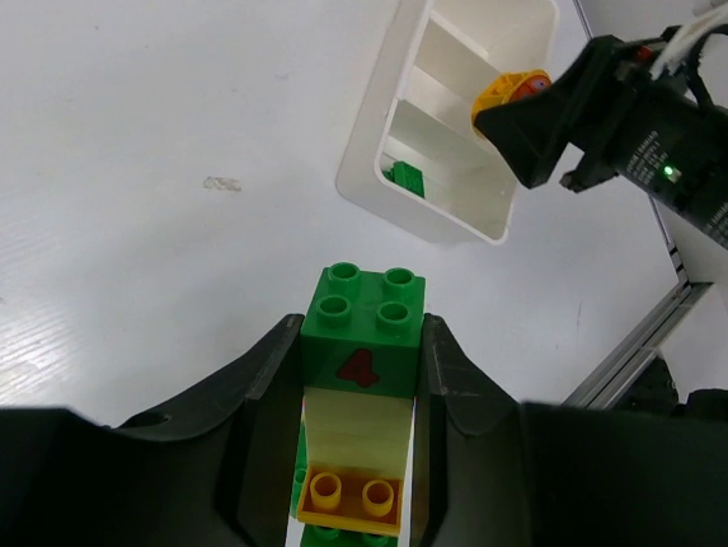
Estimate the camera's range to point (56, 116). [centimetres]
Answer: Roughly 35.5 centimetres from the viewpoint.
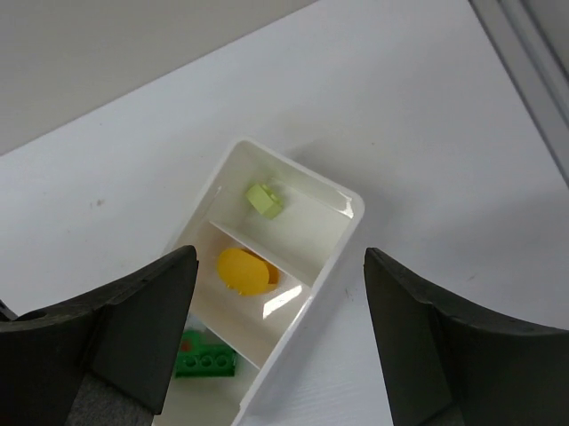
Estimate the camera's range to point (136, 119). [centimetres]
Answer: Roughly 48.6 centimetres from the viewpoint.
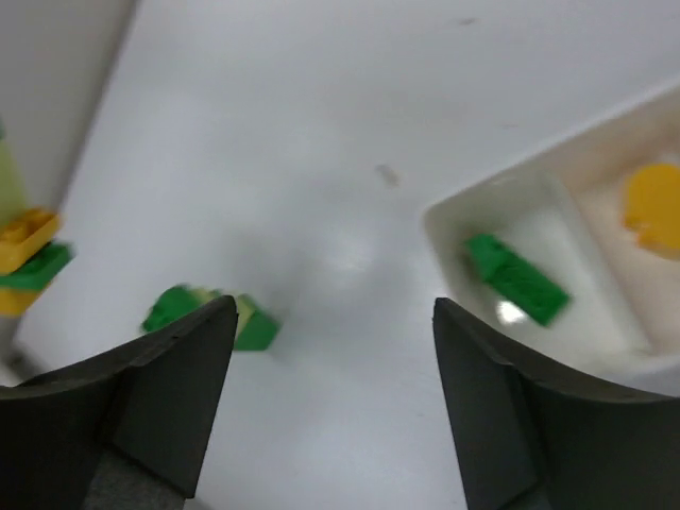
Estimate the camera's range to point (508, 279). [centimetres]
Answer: Roughly 30.2 centimetres from the viewpoint.
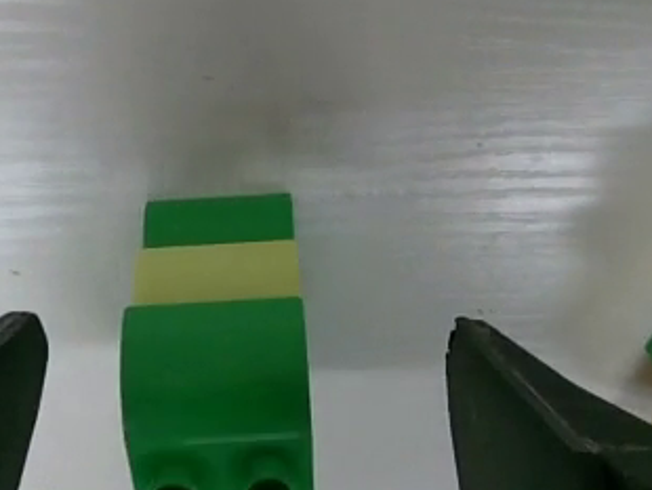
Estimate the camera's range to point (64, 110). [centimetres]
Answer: Roughly 16.7 centimetres from the viewpoint.
